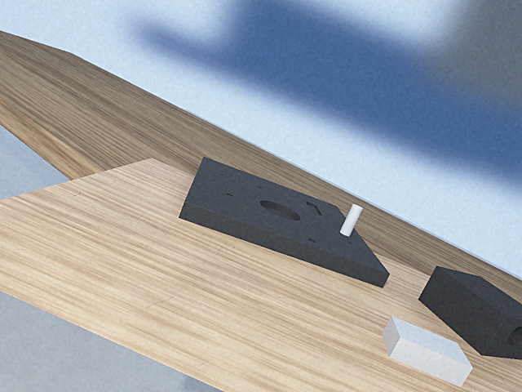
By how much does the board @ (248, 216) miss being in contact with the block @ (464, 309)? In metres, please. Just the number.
0.039
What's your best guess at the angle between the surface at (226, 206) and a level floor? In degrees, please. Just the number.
0
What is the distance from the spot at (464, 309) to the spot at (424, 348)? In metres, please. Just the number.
0.109
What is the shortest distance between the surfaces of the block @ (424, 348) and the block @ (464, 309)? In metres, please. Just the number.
0.055
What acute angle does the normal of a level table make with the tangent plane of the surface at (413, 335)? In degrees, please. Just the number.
90
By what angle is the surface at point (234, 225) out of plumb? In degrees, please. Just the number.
0
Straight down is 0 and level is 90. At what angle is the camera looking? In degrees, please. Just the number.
76
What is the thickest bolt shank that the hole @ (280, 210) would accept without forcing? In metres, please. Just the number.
0.048
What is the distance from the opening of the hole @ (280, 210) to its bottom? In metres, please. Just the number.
0.008
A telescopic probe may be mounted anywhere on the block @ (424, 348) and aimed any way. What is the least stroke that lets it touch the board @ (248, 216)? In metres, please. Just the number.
0.087
